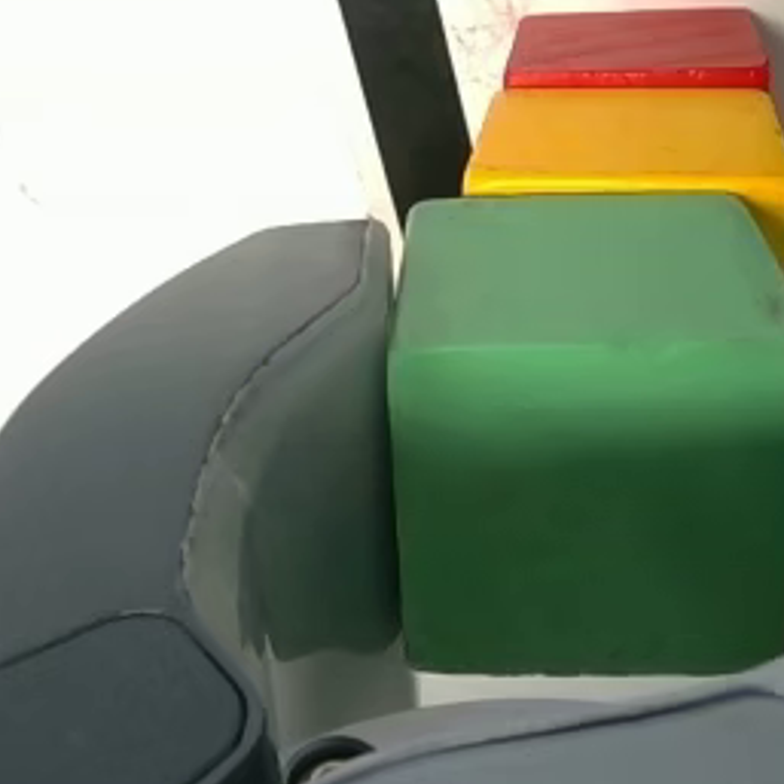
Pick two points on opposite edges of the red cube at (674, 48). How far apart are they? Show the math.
Physical span ≈ 4.0 cm
Edges: (510, 48), (767, 48)
Span in pixels = 767 - 510 = 257 px
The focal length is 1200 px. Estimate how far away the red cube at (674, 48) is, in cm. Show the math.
Depth = focal length × physical span / span in pixels = 1200 × 4.0 / 257 = 18.7 cm
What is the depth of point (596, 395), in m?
0.106
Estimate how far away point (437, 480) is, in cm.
10.9
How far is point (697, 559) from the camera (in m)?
0.111
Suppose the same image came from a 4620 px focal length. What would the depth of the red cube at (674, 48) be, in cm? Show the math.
Depth = focal length × physical span / span in pixels = 4620 × 4.0 / 257 = 71.9 cm
